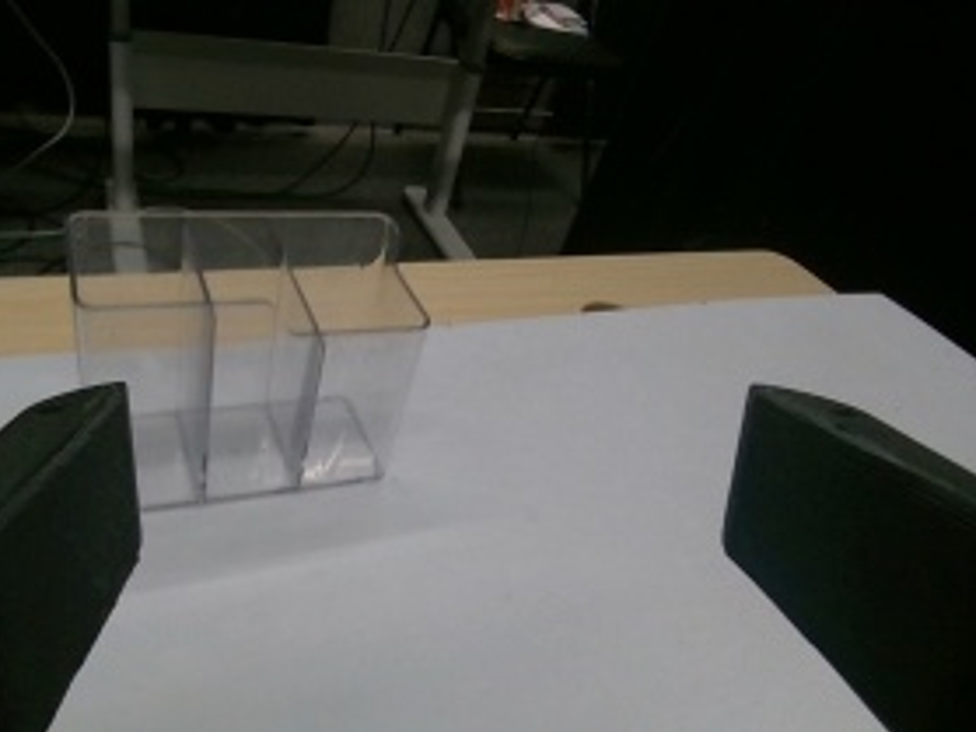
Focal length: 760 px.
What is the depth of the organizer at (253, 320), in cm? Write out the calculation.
Actual size ≈ 12.5 cm
Edge pixels: (78, 358), (418, 358)
Size in the image = 418 − 78 = 340 px
Distance from the camera = focal length × actual size / size in the image = 760 × 12.5 / 340 = 27.9 cm
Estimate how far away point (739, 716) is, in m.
0.291
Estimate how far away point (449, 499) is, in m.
0.346
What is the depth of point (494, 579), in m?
0.318
